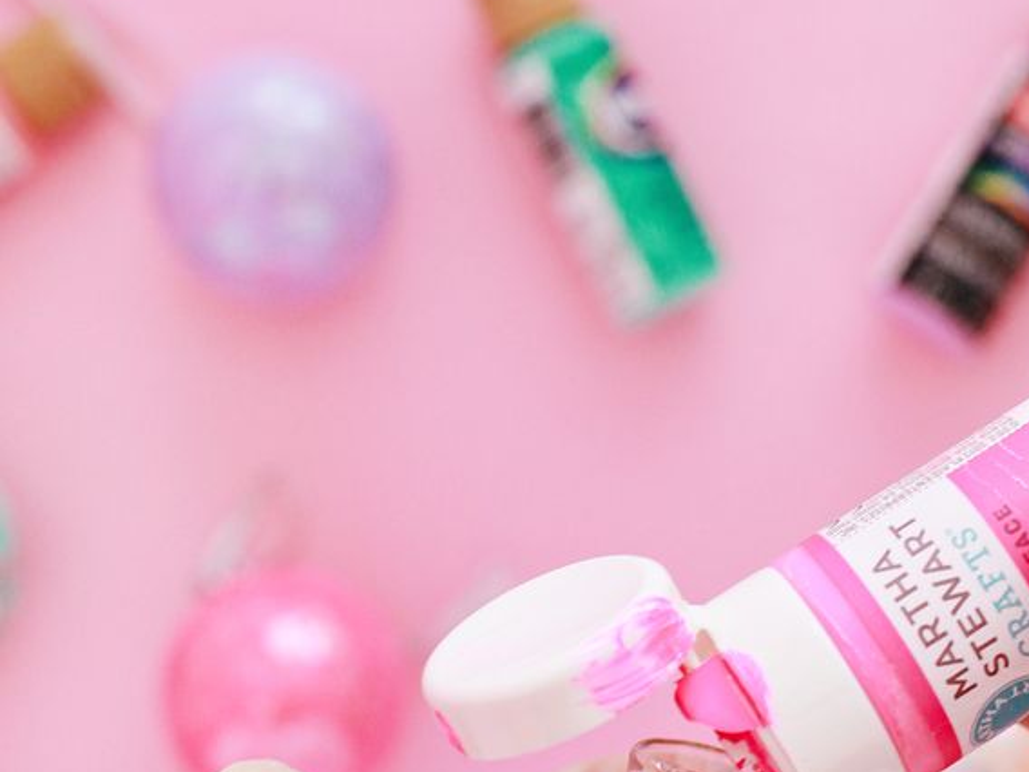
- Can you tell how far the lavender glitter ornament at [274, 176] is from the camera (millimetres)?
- ~635 millimeters
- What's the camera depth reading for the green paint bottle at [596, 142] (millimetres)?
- ~647 millimeters
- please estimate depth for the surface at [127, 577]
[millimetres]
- ~696 millimeters
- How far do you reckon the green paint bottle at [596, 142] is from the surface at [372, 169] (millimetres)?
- ~63 millimeters
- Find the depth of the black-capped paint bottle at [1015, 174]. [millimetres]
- ~647 millimeters
